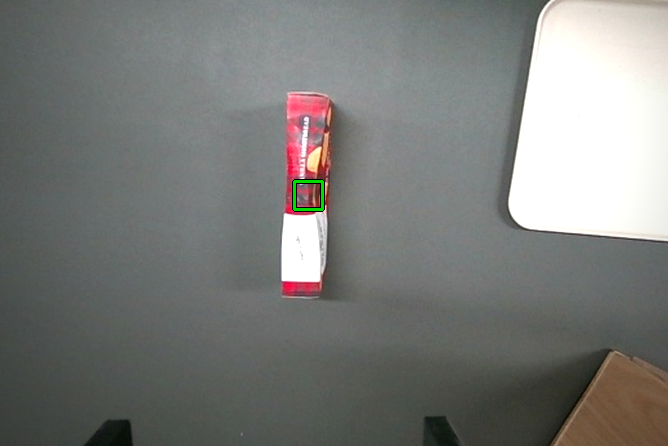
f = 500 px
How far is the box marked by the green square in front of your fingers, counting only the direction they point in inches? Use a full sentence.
For the fingertips to be even with the box marked by the green square, the arm must advance 14.8 in.
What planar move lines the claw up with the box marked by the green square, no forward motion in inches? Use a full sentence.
Lining the jaws up with the box marked by the green square requires a translation of 0.4 in right and 2.3 in up.
